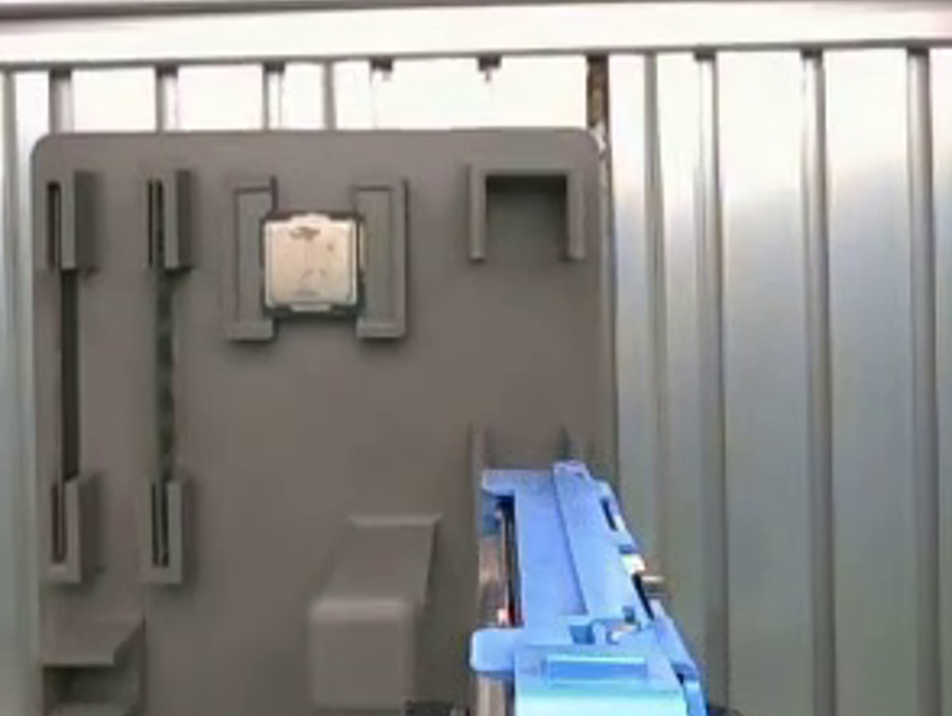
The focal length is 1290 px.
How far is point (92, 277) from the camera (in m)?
0.466
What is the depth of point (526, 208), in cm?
46.9
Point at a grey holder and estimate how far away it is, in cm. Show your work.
Location: (296, 332)
Edge pixels: (44, 437), (611, 426)
Span in pixels = √((611 - 44)² + (437 - 426)²) = 567 px
True span ≈ 20.4 cm
Distance = focal length × true span / span in pixels = 1290 × 20.4 / 567 = 46.4 cm
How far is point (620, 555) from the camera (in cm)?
18.8
